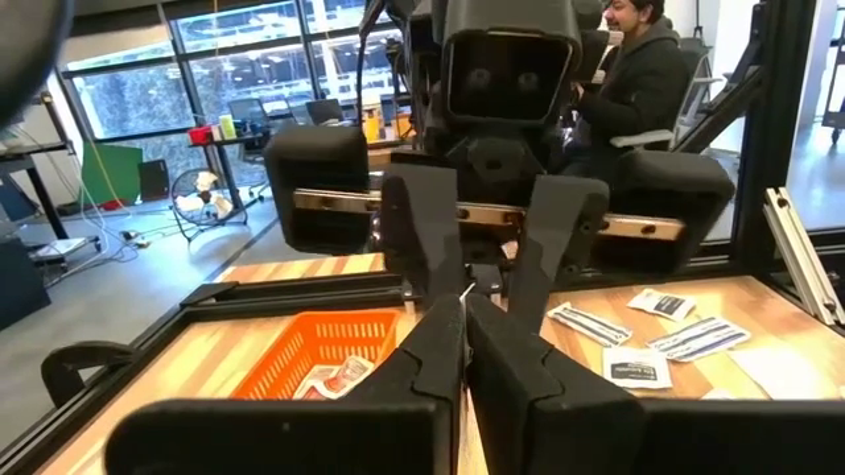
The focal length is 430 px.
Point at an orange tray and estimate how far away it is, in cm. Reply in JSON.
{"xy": [324, 337], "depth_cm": 46.1}
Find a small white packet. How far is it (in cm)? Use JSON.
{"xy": [667, 305], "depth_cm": 48.6}
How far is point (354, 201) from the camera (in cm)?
17.0
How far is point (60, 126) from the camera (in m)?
3.876
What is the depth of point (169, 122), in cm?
441.5
